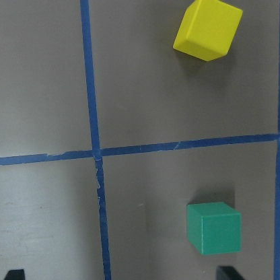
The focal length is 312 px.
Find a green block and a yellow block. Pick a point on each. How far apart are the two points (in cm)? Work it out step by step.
Green block: pixel (212, 228), depth ≈ 36.7 cm
Yellow block: pixel (209, 29), depth ≈ 33.1 cm
Offset in the image plane ≈ 22.0 cm
Depth offset = 36.7 - 33.1 = 3.6 cm
Straight-line distance = sqrt(offset in the image plane^2 + depth offset^2) = sqrt(22.0^2 + 3.6^2) = 22.3 cm
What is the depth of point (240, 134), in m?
0.403
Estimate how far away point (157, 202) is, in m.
0.410
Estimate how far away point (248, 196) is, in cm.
41.7
